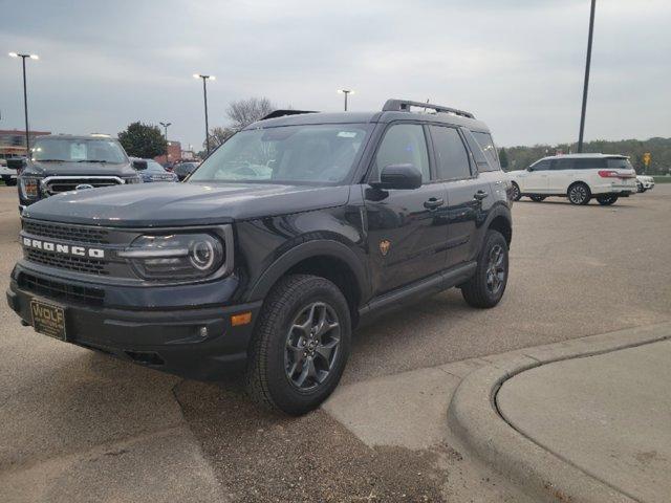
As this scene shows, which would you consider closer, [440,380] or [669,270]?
[440,380]

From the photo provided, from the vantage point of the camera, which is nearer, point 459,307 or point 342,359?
point 342,359

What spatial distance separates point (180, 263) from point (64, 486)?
1147 mm

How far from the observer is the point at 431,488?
8.23 ft

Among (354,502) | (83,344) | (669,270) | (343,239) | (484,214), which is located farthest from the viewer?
(669,270)

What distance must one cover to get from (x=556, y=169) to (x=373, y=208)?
64.4 ft

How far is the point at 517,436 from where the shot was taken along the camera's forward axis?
273cm

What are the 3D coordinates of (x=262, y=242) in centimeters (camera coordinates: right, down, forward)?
(-38, -5, 287)

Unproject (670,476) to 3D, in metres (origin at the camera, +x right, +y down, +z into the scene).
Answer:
(1.51, 1.01, 2.44)

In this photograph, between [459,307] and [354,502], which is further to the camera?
[459,307]

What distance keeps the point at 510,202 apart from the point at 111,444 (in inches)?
178

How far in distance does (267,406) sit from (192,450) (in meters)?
0.46

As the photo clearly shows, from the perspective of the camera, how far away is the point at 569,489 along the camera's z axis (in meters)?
2.35

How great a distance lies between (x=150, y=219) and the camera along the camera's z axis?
2.70 meters

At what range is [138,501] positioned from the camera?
2.40 metres

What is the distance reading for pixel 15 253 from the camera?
8242 millimetres

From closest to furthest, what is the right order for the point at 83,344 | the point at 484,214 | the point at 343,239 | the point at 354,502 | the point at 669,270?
the point at 354,502, the point at 83,344, the point at 343,239, the point at 484,214, the point at 669,270

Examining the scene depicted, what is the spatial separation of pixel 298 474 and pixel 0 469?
4.73ft

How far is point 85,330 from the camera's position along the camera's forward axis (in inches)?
109

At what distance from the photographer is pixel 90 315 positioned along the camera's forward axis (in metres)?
2.72

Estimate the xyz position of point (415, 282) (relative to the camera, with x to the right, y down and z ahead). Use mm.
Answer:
(625, 241, 4230)

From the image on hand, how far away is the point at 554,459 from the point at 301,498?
46.7 inches

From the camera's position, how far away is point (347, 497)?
2441 mm
